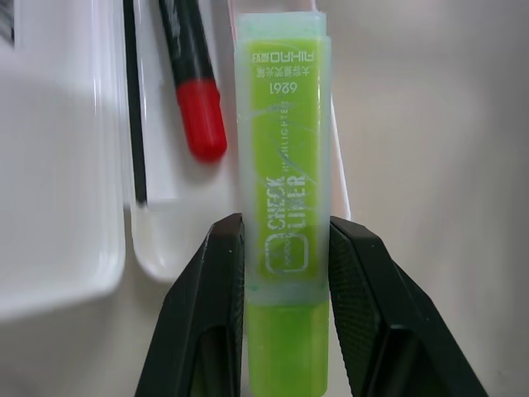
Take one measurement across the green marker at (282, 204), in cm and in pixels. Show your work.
Actual size ≈ 2.3 cm
Edge pixels: (243, 205), (329, 203)
Apparent size = √((329 - 243)² + (205 - 203)²) = 86 px
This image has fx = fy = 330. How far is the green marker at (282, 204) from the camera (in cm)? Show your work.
Distance from the camera = focal length × actual size / apparent size = 330 × 2.3 / 86 = 8.8 cm
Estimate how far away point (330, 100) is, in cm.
9.0
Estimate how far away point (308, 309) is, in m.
0.09
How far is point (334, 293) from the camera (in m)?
0.09
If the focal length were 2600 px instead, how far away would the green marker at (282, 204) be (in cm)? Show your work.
Distance from the camera = focal length × actual size / apparent size = 2600 × 2.3 / 86 = 69.5 cm
